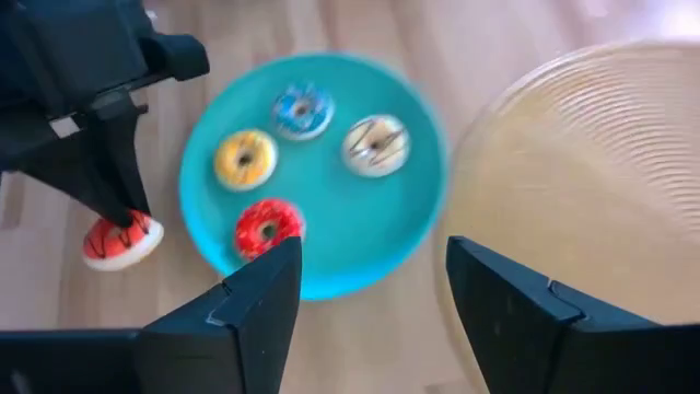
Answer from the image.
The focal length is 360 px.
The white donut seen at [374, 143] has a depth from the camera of 272 mm.
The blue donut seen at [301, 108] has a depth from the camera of 291 mm.
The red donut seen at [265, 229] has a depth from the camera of 258 mm.
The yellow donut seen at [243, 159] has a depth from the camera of 278 mm.
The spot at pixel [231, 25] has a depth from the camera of 354 mm.
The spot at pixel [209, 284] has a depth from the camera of 265 mm.
